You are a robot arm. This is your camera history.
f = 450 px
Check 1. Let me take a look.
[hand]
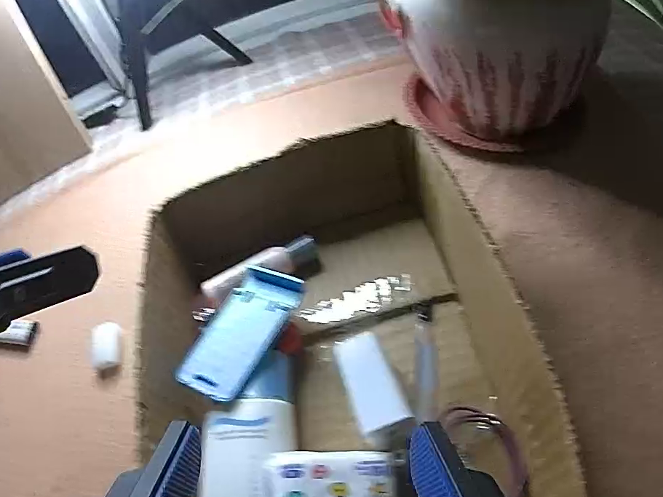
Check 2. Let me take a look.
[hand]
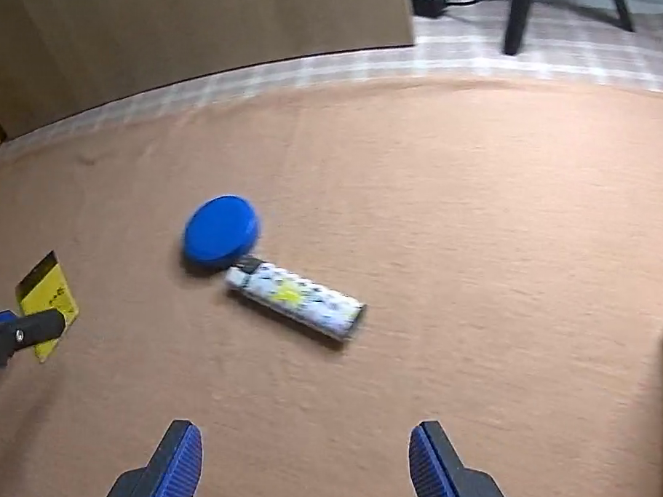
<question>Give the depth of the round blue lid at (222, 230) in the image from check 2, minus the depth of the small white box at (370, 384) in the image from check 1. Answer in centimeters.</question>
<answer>7.5 cm</answer>
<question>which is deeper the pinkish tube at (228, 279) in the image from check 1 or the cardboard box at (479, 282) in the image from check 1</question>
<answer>the pinkish tube</answer>
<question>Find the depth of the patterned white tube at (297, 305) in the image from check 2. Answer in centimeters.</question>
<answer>23.5 cm</answer>
